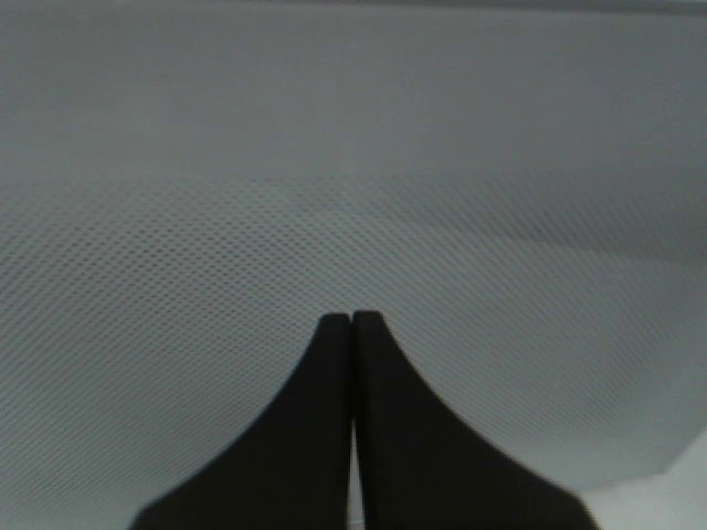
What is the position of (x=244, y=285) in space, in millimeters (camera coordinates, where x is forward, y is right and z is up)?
(218, -43, -18)

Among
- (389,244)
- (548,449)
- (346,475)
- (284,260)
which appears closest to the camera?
(346,475)

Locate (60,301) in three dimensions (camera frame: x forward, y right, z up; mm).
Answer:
(189, -100, -21)

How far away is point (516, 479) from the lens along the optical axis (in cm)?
6.0

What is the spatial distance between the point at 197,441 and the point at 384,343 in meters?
0.195

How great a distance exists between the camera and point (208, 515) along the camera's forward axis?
0.177 ft

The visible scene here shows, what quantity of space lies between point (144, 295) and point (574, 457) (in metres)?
0.262

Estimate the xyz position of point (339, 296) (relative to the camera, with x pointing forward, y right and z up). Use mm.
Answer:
(248, -5, -25)

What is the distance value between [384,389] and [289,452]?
2.2cm

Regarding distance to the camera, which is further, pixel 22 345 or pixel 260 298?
pixel 260 298

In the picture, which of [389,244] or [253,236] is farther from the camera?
[389,244]

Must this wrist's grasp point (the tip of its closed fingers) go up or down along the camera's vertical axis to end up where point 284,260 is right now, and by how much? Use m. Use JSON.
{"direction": "up", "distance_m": 0.024}

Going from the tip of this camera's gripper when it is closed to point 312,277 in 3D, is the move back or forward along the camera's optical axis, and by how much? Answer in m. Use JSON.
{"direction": "forward", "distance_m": 0.113}

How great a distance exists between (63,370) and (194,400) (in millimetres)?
61

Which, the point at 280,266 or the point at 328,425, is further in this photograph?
the point at 280,266

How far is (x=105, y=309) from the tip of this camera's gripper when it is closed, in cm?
11.6

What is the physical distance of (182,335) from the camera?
21.8 cm

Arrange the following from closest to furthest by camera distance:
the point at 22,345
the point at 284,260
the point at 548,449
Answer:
the point at 22,345
the point at 284,260
the point at 548,449

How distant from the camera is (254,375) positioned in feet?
0.832

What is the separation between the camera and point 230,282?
8.43 inches

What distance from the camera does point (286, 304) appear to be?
0.236 meters

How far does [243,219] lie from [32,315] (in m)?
0.077

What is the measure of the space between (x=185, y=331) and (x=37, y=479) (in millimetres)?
88

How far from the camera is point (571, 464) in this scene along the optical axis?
322mm

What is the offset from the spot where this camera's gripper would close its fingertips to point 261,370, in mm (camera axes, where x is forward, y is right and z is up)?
(133, -42, -28)

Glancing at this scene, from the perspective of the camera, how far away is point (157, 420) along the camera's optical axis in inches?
9.43

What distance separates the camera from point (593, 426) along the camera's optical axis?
31.9 centimetres
